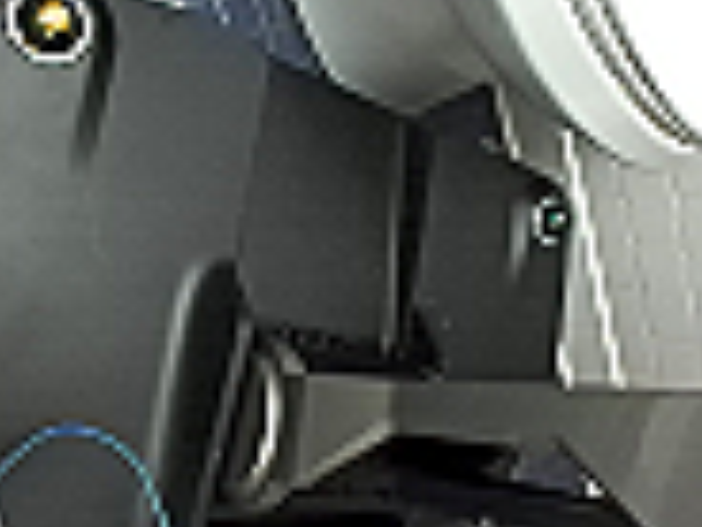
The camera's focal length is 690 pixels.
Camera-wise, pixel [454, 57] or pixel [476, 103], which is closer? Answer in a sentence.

Pretty sure it's pixel [454, 57].

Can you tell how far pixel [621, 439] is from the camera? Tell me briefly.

Around 29.3 cm.

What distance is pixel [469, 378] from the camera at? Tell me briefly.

67.7 cm or so.

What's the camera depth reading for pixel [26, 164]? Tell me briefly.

45.8 cm from the camera.

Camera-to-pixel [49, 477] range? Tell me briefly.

44.9 cm.

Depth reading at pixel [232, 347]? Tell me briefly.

49.5 cm.

